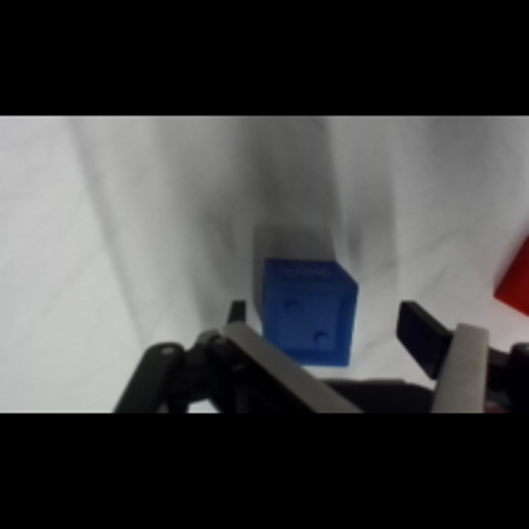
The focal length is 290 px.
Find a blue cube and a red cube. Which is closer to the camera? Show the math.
Blue cube: pixel (310, 308), depth ≈ 17.4 cm
Red cube: pixel (513, 291), depth ≈ 21.4 cm
Compare the depths: 17.4 < 21.4
Answer: blue cube
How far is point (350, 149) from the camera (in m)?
0.20
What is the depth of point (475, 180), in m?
0.20
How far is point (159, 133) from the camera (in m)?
0.19
